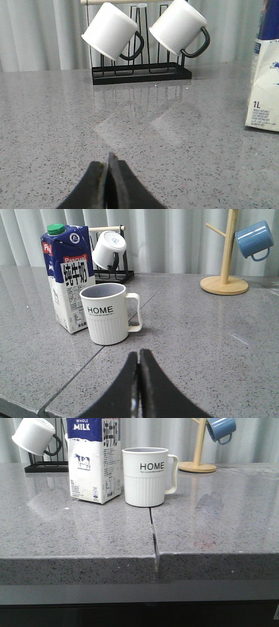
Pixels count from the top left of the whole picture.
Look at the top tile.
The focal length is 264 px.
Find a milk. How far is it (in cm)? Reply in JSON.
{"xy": [264, 80], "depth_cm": 31.6}
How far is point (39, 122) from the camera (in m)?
0.413
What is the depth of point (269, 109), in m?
0.322
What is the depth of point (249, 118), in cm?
33.8
